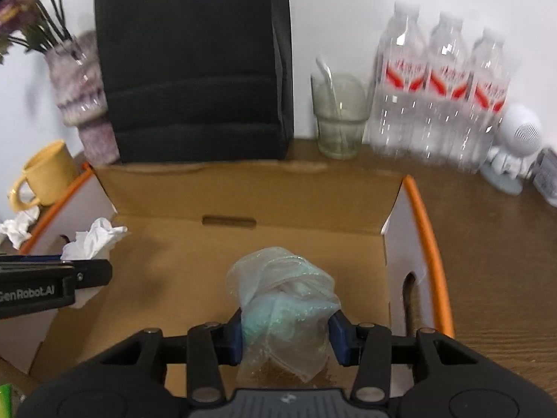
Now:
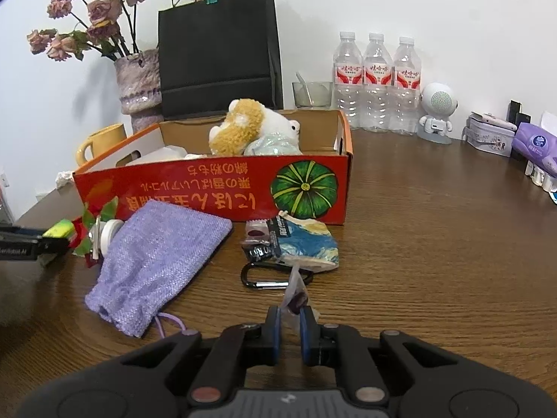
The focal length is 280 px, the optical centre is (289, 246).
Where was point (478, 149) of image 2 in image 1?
[547, 202]
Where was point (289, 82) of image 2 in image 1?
[303, 74]
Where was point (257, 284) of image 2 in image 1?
out of view
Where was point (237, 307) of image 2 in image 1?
out of view
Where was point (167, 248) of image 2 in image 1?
out of view
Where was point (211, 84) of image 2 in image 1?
[176, 84]
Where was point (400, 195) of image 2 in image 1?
hidden
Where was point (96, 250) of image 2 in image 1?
out of view
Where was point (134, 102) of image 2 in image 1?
[73, 112]
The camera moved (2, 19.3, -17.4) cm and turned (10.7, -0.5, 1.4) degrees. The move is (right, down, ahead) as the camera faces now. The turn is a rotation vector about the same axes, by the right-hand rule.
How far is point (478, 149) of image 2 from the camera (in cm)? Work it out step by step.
Same point in image 1: (547, 202)
Lens distortion: too large to triangulate
Depth ≈ 49.8 cm
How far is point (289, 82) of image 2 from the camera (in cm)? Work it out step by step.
Same point in image 1: (303, 74)
Lens distortion: too large to triangulate
Depth ≈ 57.0 cm
